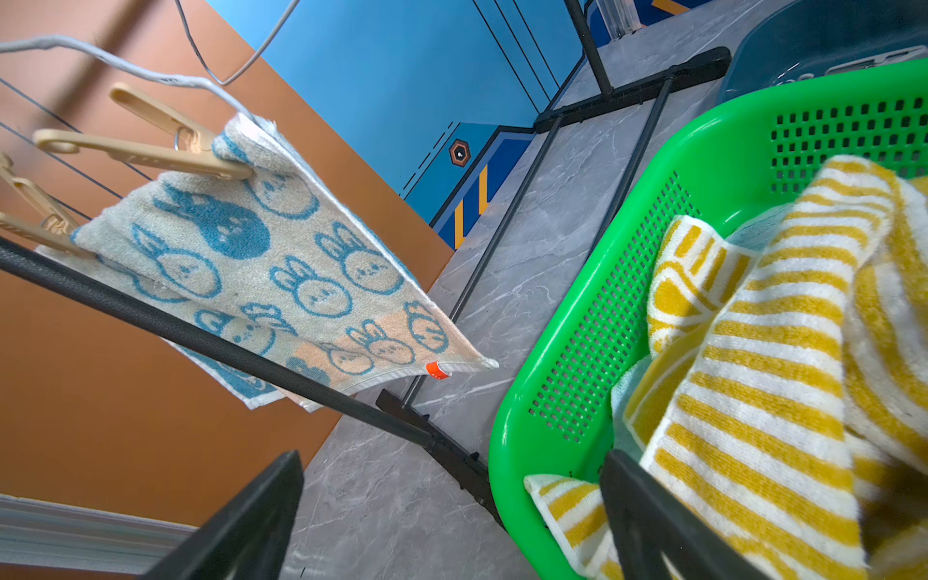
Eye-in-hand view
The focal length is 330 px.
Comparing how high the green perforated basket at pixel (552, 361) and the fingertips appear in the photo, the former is higher.
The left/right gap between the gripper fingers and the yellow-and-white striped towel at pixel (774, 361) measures 6 in right.
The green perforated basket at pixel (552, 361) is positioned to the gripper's right.
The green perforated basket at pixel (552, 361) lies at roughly 11 in from the camera.
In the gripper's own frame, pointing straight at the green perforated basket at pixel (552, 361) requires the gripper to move down.
